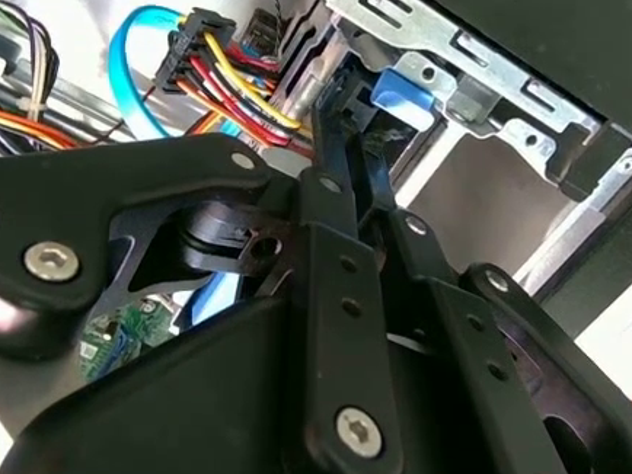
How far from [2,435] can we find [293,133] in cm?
11.3

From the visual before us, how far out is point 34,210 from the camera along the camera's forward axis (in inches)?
2.94

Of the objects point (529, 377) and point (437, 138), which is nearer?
point (529, 377)

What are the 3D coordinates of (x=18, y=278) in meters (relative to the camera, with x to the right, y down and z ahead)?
(-0.034, 0.005, 0.065)

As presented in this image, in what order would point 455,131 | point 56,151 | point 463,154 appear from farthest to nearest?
1. point 463,154
2. point 455,131
3. point 56,151

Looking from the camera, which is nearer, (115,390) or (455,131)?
(115,390)

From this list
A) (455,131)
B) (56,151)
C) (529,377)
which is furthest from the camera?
(455,131)

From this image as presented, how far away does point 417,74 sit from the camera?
146 mm

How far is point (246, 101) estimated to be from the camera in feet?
0.507

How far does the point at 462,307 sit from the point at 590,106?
0.075m

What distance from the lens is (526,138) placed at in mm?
158

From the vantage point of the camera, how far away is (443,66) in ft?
0.478

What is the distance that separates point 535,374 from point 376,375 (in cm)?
4.5

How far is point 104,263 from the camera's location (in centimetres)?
7.4

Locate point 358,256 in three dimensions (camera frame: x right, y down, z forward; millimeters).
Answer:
(7, 3, 97)

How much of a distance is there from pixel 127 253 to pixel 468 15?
3.49 inches

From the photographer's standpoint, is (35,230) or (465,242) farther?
(465,242)

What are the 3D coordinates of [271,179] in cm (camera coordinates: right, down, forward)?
(-0.9, -1.2, 11.4)

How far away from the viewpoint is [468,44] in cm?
13.4

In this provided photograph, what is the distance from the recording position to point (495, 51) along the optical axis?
0.439ft

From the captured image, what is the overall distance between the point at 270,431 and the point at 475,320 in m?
0.043

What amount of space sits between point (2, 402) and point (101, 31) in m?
0.262

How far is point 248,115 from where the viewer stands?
156 mm
